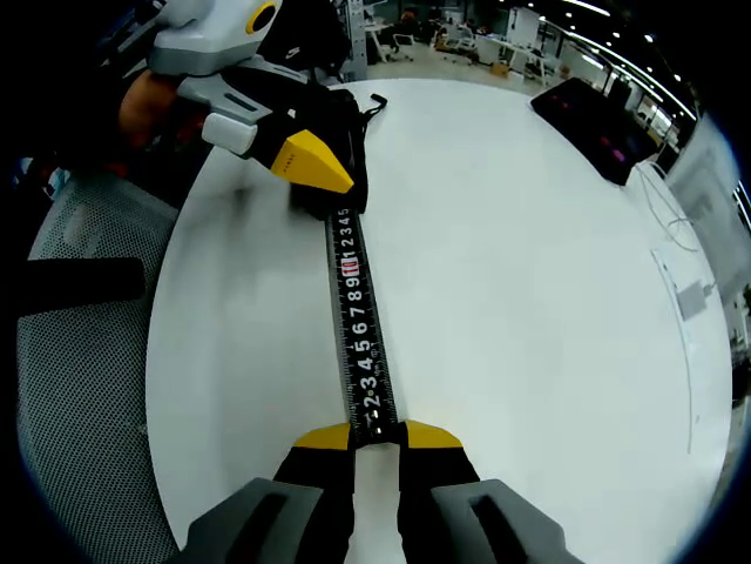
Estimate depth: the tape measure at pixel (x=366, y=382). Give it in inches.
roughly 4.5 inches
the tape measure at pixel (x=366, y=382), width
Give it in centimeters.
roughly 2.2 centimeters
